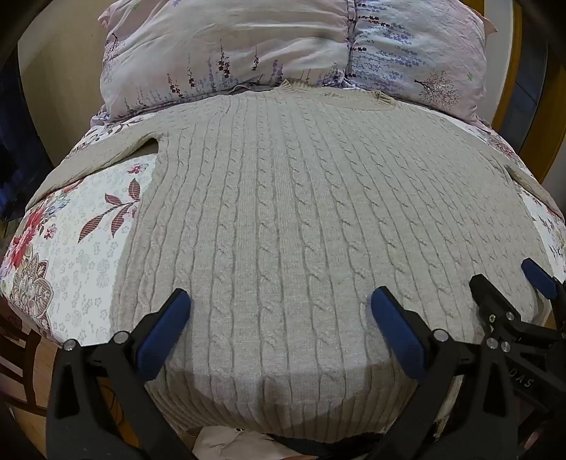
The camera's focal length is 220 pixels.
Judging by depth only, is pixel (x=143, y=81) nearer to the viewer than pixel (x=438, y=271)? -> No.
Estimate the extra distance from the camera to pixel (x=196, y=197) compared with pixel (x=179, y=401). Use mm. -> 80 mm.
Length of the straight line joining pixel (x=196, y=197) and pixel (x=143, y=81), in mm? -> 342 mm.
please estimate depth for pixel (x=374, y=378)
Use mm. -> 83 mm.
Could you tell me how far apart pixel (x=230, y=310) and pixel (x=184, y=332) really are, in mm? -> 28 mm.
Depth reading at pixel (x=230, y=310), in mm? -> 106 mm.
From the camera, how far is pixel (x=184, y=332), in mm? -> 97 mm.
